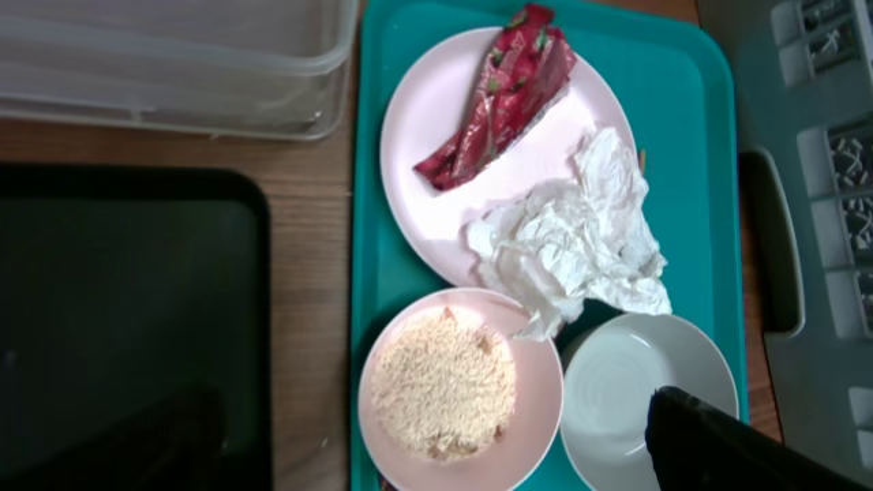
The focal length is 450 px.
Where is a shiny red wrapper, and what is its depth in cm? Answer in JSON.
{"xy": [528, 63], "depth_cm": 28.4}
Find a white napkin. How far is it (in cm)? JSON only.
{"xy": [565, 246], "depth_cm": 29.1}
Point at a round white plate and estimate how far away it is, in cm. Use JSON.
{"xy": [428, 101], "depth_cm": 28.8}
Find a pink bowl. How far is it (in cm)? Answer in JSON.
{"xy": [498, 469], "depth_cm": 26.4}
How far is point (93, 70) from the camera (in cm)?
20.5
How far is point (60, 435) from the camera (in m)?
0.231
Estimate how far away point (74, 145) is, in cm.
24.5
